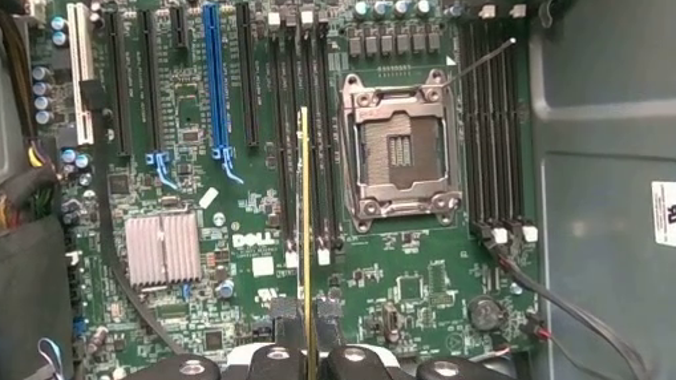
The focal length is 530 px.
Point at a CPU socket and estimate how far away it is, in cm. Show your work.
Position in the image: (400, 134)
Edges: (395, 87), (403, 215)
Span in pixels = sqrt((403 - 395)^2 + (215 - 87)^2) = 128 px
True span: about 8.4 cm
Depth = focal length * true span / span in pixels = 530 * 8.4 / 128 = 34.8 cm
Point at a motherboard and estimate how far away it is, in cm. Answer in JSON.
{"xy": [376, 28], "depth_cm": 34.0}
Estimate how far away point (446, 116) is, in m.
0.343
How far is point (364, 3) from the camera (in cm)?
33.9
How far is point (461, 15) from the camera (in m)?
0.339
